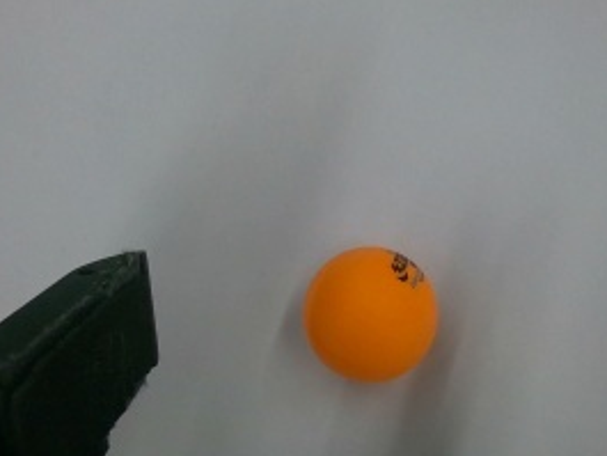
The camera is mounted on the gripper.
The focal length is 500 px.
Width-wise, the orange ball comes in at 3.8 cm.
